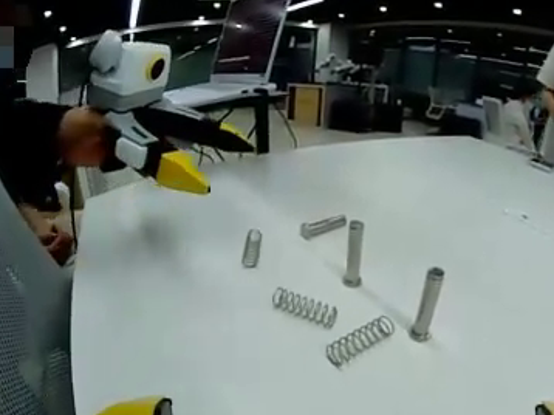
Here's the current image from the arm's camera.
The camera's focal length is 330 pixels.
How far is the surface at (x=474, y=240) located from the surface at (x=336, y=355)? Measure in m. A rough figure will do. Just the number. 0.25
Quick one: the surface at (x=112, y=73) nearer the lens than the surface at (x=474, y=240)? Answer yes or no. yes
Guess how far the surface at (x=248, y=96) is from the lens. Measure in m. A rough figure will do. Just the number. 0.58
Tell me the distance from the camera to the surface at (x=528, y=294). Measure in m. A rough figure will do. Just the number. 0.24
